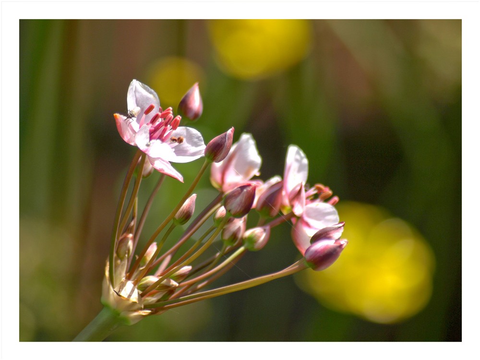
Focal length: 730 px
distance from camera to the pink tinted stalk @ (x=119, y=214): 0.187 meters.
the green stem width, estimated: 0.006 meters.
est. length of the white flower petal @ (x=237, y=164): 0.018 meters.
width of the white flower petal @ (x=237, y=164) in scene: 0.010 meters.
